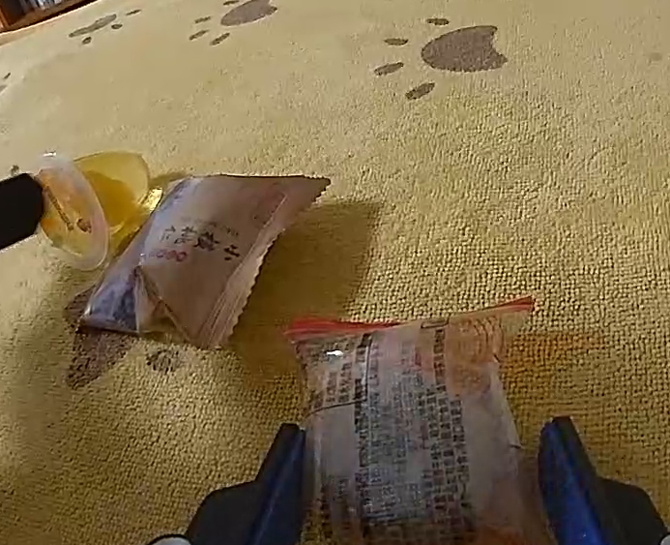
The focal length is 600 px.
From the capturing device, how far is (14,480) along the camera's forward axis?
158 mm

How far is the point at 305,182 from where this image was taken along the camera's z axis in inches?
7.14

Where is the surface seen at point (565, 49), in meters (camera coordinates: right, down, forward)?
(0.092, -0.093, 0.221)

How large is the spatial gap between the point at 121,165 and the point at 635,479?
0.657ft

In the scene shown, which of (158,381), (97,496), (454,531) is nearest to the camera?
(454,531)

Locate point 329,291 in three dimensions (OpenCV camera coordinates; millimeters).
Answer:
(-2, 5, 169)

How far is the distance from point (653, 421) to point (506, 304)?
4.7cm

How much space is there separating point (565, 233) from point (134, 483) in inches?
5.34

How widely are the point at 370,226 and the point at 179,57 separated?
21.1 centimetres

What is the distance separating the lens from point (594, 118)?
18.6cm

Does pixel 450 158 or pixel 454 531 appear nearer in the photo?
pixel 454 531

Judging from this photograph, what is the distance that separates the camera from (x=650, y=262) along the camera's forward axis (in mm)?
141

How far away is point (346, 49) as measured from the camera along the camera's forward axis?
10.59 inches

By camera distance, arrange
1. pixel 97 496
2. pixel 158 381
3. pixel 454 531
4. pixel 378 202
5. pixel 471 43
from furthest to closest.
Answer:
pixel 471 43 → pixel 378 202 → pixel 158 381 → pixel 97 496 → pixel 454 531

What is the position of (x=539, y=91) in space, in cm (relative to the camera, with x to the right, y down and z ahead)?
(7.5, -6.8, 20.5)

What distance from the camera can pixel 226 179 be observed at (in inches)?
7.35

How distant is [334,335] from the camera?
12.9 cm

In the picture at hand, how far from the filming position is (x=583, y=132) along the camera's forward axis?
0.183 meters

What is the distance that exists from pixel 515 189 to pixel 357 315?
0.063 m

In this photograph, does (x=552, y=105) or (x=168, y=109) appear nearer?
(x=552, y=105)

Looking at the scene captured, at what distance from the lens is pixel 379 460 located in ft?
0.338

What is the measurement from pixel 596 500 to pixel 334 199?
0.136 meters

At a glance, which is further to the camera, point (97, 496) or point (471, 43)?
point (471, 43)
